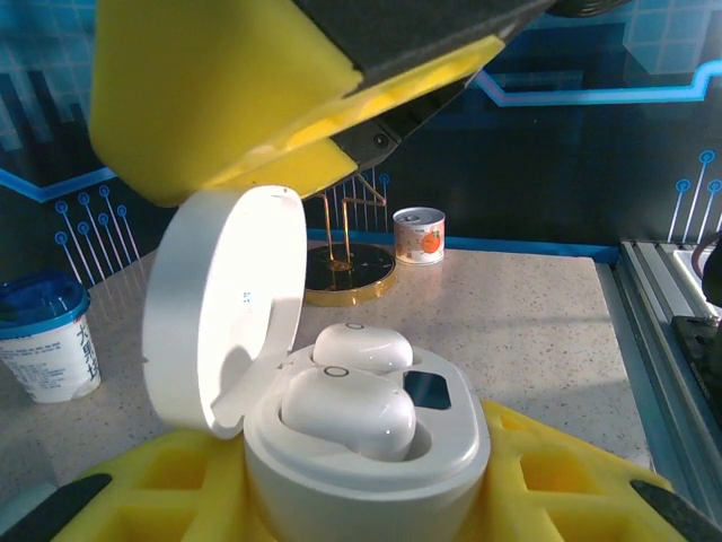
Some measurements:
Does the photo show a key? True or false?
False.

Can you see the round white charging case? True or false?
True.

What's the distance from my viewpoint to pixel 577,293 in cm?
53.5 cm.

Which is the more distant of pixel 309,413 and pixel 87,64?
Pixel 87,64.

